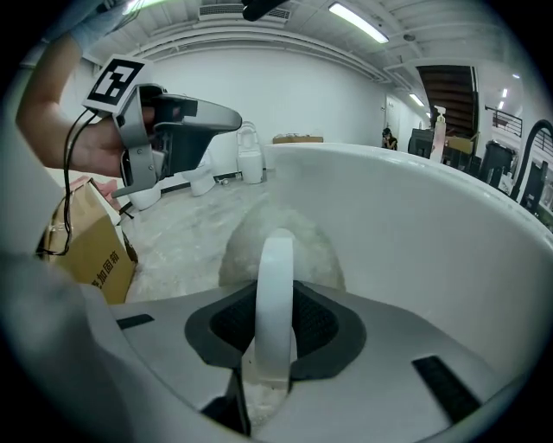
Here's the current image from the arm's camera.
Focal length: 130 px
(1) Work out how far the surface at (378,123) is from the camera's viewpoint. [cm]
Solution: 281.7 centimetres
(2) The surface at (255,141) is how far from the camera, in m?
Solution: 2.040 metres
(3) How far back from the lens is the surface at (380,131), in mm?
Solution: 2974 millimetres
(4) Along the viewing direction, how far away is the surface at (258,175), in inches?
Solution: 76.0 inches
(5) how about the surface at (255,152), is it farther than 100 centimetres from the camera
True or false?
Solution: True
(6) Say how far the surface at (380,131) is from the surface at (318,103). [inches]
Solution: 95.8 inches
